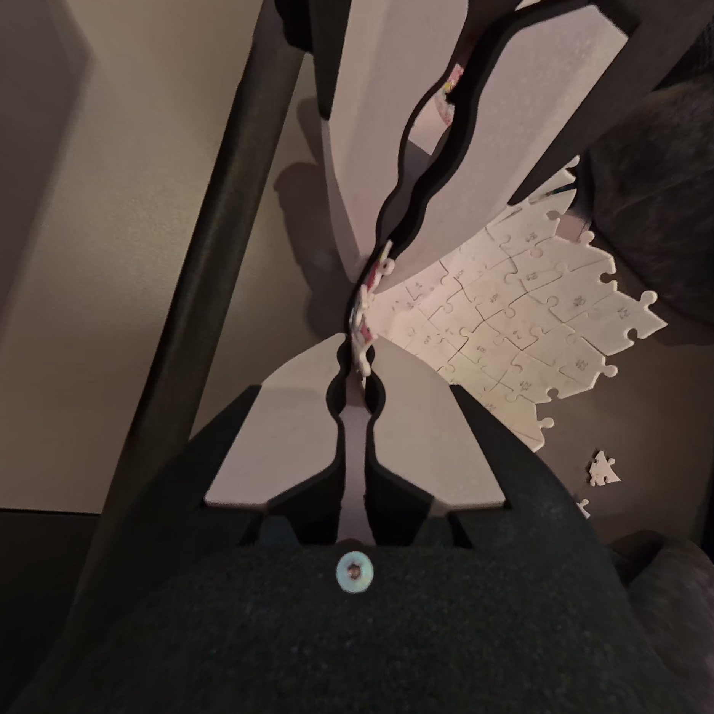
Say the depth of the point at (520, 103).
7.9 cm.
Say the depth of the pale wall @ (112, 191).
13.1 cm.
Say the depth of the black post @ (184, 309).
14.4 cm.
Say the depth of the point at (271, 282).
15.8 cm.
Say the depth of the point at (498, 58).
7.3 cm.
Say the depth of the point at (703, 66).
14.2 cm.
